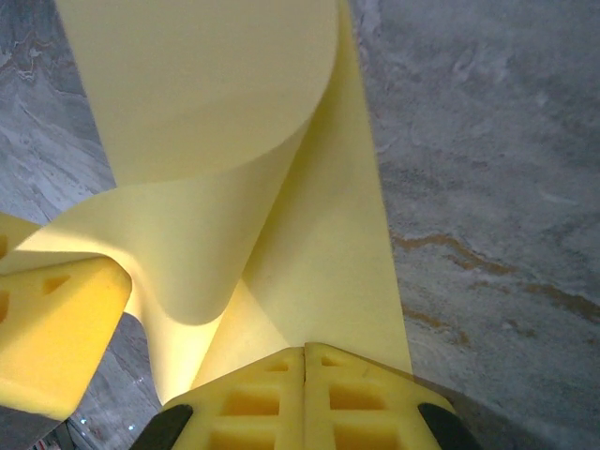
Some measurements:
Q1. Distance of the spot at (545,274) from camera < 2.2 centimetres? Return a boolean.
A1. False

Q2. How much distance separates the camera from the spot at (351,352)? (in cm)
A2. 8.4 centimetres.

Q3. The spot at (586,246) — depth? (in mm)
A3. 51 millimetres.

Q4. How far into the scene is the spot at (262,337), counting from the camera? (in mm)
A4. 103 millimetres.

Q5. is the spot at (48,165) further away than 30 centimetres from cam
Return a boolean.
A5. False

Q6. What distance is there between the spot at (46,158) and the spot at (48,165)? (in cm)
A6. 0.3 centimetres.

